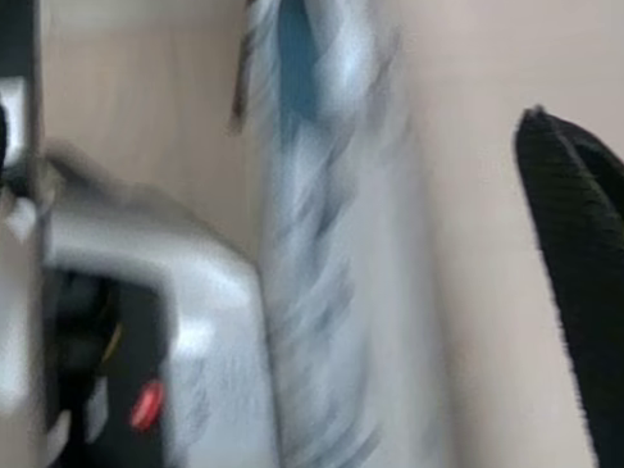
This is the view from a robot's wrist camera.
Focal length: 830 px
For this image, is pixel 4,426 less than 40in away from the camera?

Yep

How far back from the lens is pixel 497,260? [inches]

14.5in

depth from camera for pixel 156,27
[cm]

129.0cm

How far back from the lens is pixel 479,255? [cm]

37.0cm

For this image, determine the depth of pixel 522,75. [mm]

395mm

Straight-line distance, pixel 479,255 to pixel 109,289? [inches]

23.7in

